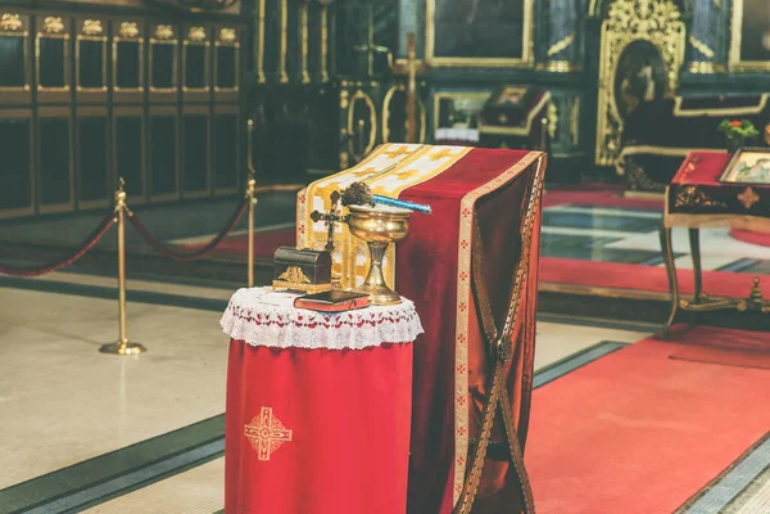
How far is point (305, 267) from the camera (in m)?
3.826
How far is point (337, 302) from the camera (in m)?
3.643
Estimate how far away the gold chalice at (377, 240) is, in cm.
382.4
